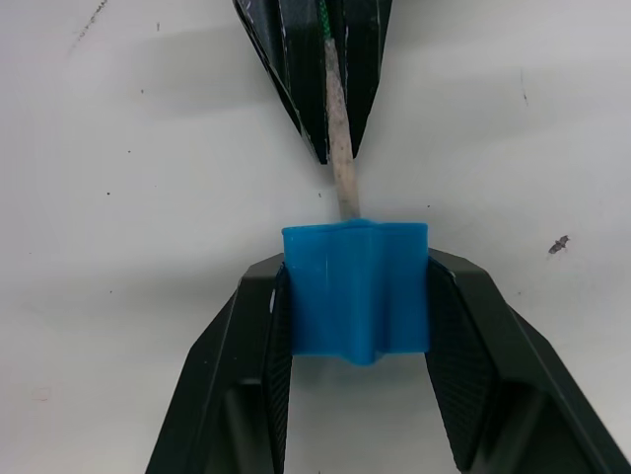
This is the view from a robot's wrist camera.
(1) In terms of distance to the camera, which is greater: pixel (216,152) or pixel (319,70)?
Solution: Pixel (216,152).
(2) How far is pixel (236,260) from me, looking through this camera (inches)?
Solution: Approximately 4.1 inches.
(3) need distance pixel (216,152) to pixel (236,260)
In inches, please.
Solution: About 1.2 inches apart.
